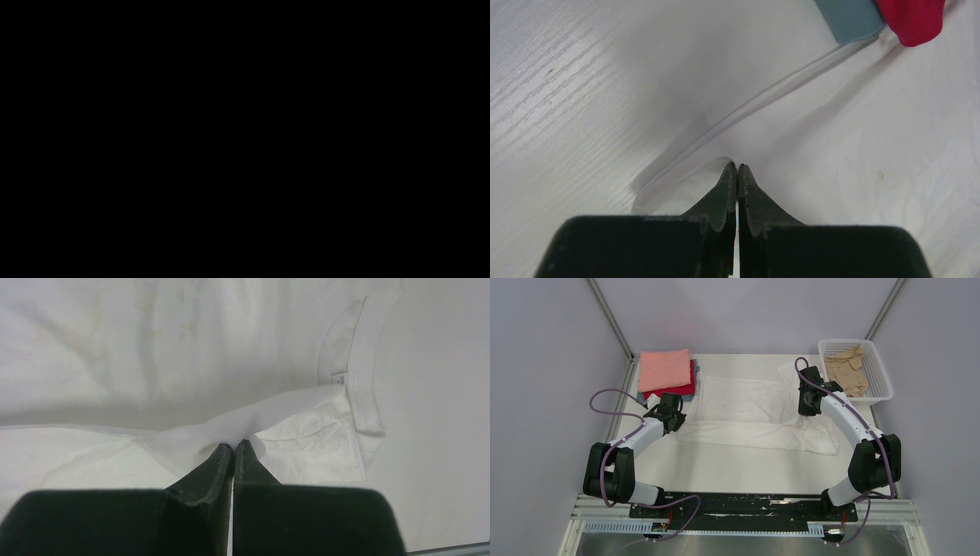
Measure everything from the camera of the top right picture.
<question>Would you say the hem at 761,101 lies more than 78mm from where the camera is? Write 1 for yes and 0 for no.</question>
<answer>1</answer>
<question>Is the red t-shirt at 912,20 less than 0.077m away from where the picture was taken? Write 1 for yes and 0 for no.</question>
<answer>0</answer>
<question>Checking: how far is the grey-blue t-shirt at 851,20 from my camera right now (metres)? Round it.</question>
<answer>0.18m.</answer>
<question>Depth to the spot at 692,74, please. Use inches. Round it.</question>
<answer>7in.</answer>
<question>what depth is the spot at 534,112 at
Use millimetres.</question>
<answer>141mm.</answer>
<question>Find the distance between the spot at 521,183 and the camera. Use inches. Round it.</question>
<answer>6in.</answer>
